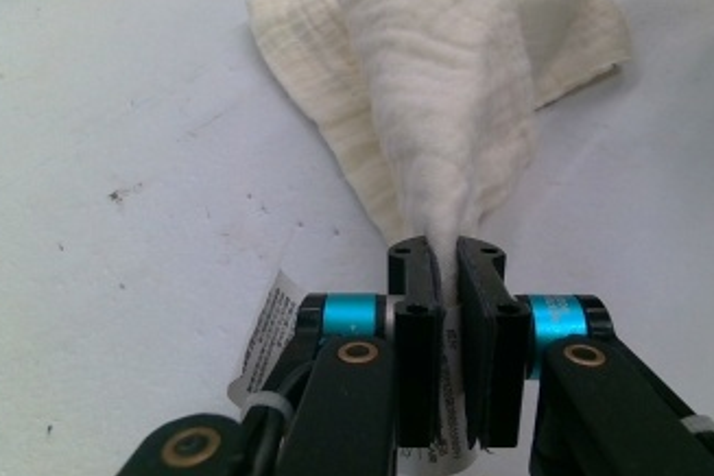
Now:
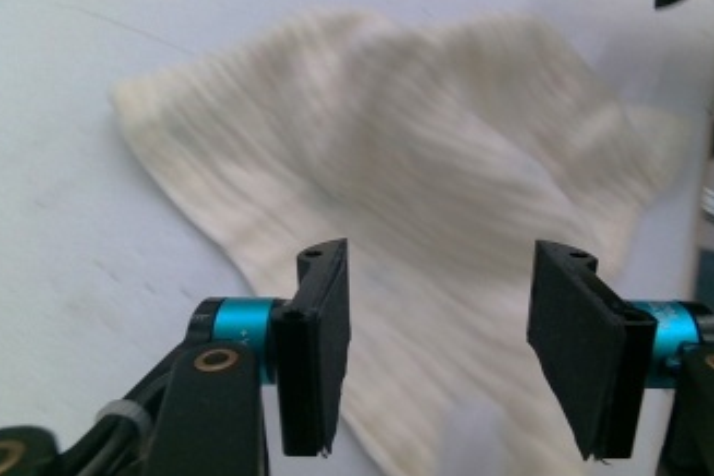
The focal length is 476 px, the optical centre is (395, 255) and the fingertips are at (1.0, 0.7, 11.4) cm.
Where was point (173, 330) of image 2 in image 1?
[320, 265]
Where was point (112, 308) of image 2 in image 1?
[262, 239]
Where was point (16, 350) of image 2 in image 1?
[173, 271]
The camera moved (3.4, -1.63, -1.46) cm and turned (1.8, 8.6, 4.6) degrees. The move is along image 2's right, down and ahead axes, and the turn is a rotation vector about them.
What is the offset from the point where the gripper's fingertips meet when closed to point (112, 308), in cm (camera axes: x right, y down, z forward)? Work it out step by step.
In image 1: (262, 239)
Lens distortion: small
Corrected for the turn = (262, 239) rotated by (-1.8, -8.6, -4.6) degrees = (181, 268)
Shift in x = 181 − 112 = 69 px
Pixels from centre = 181 − 395 = -214 px
Depth = (focal length × move right − pixels from centre × move ahead) / shift = (476 × 3.4 − (-214) × (-1.46)) / 69 = (1618.4 − 312.44) / 69 = 1305.96 / 69 = 18.9 cm
Right of the camera = (x − centre x) × depth / focal length = (112 − 395) × 18.9 / 476 = -11.2 cm
Down from the camera = (y − centre y) × depth / focal length = (308 − 255) × 18.9 / 476 = 2.1 cm
Offset = (right, down, depth) − fingertips = (-11.2, 2.1, 18.9) − (1.0, 0.7, 11.4) = (-12.2, 1.4, 7.5) cm
Between the fingers? no
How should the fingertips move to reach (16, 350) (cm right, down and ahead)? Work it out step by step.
In image 1: (173, 271)
Lens distortion: small
Corrected for the turn = (173, 271) rotated by (-1.8, -8.6, -4.6) degrees = (81, 310)
Shift in x = 81 − 16 = 65 px
Pixels from centre = 81 − 395 = -314 px
Depth = (focal length × move right − pixels from centre × move ahead) / shift = (476 × 3.4 − (-314) × (-1.46)) / 65 = (1618.4 − 458.44) / 65 = 1159.96 / 65 = 17.8 cm
Right of the camera ≈ -14.4 cm
Down from the camera ≈ 3.6 cm
Offset = (right, down, depth) − fingertips = (-14.4, 3.6, 17.8) − (1.0, 0.7, 11.4) = (-15.4, 2.9, 6.4) cm
Between the fingers? no
